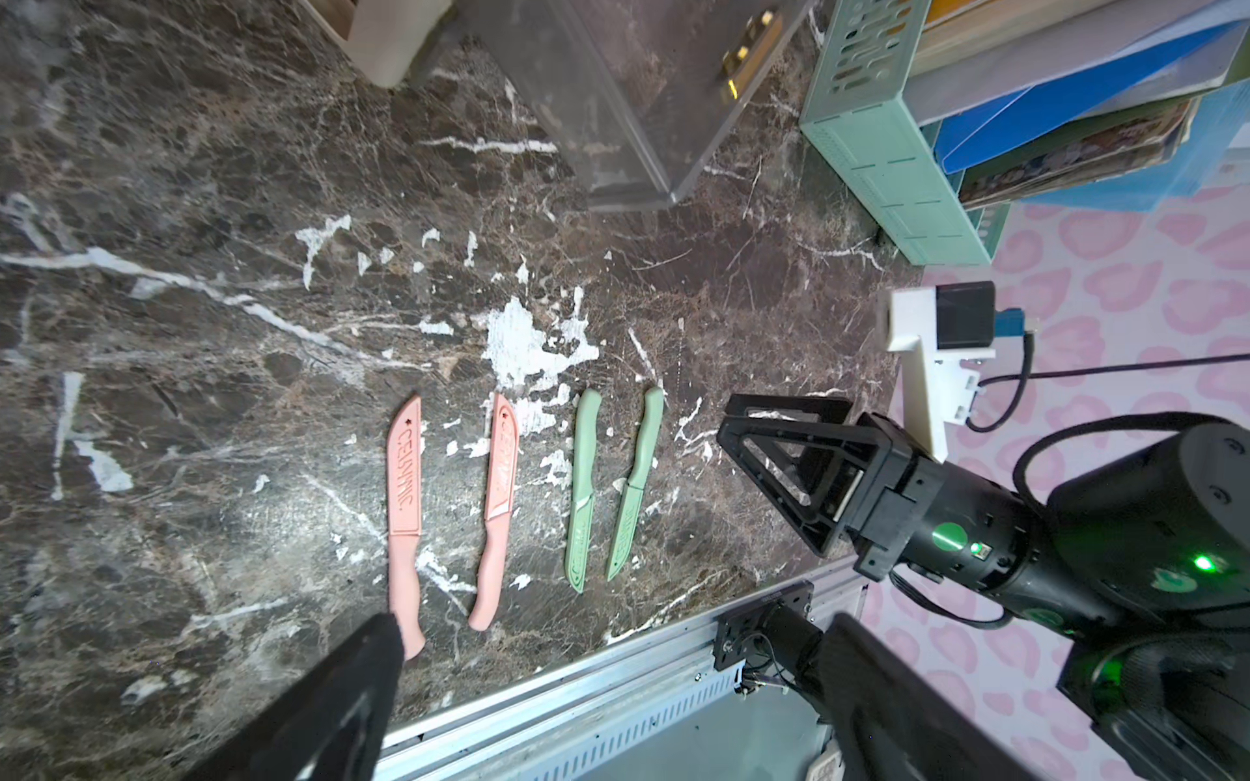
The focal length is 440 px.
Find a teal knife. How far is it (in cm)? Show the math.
Pixel: (653, 402)
Edge pixels: (615, 576), (657, 387)
Size in pixels = sqrt((657 - 615)^2 + (576 - 387)^2) = 194 px
True size ≈ 16.8 cm
Depth = focal length * true size / size in pixels = 440 * 16.8 / 194 = 38.1 cm
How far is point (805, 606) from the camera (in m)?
0.630
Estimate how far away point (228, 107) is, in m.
0.201
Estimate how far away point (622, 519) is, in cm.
39.2
